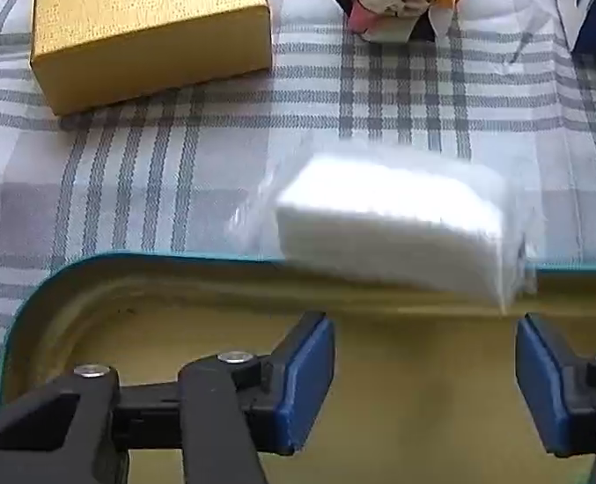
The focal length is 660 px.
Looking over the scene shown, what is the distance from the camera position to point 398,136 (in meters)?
0.23

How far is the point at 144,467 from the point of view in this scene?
19.5 centimetres

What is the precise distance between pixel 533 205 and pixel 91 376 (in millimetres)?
170

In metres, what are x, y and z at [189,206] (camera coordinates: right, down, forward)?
(-0.038, -0.012, 0.226)

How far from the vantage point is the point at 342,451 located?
0.20 m

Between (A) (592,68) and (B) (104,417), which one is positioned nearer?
(B) (104,417)

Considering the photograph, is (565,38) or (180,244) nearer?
(180,244)

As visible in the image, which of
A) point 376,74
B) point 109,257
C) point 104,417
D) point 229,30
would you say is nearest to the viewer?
point 104,417

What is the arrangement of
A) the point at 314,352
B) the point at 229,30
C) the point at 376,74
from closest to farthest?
1. the point at 314,352
2. the point at 229,30
3. the point at 376,74

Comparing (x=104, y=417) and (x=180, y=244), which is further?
(x=180, y=244)

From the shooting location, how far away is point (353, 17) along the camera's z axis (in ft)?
0.75

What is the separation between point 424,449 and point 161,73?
15.8cm

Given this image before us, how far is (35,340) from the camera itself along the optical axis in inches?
7.66

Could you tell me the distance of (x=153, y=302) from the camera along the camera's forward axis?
0.21 meters

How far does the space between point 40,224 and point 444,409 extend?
0.498 ft

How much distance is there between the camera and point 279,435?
103 mm

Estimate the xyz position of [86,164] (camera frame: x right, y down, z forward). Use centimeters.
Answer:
(-7.7, -2.6, 23.0)

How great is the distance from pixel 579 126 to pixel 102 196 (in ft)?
0.59

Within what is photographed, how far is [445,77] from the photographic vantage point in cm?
24.3

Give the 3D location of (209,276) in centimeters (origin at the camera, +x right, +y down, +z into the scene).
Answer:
(-2.8, 1.1, 20.9)

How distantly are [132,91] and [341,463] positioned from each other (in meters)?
0.15

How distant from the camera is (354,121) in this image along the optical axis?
0.24m

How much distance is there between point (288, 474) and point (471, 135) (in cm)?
13.6
